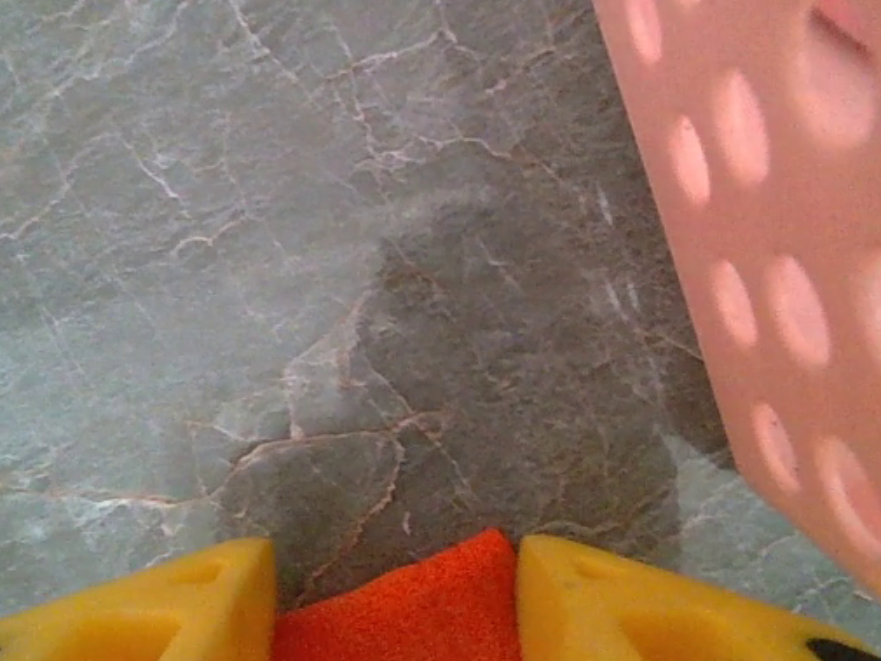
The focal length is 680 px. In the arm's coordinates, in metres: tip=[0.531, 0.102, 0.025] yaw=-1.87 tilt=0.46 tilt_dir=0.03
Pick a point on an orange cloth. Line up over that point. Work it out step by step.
Orange cloth: at (409, 656)
Spot straight below the gripper: (399, 562)
Error right in the picture ≈ 0.001 m
Error up in the picture ≈ -0.013 m
Picture right, in the arm's axes = (cos(yaw), sin(yaw)) = (cos(-1.87), sin(-1.87)) = (-0.295, -0.956)
Picture up, in the arm's axes = (-sin(yaw), cos(yaw)) = (0.956, -0.295)
Move = error right × picture right + error up × picture up = 0.001 × (-0.295, -0.956) + (-0.013) × (0.956, -0.295) = (-0.013, 0.003) m
Target = tip + move = (0.531, 0.102) + (-0.013, 0.003) = (0.518, 0.105) m
Distance to move = √((-0.013)² + 0.003²) = 0.013 m
Already lined up (within 0.02 m)? 0.013 < 0.02, so yes
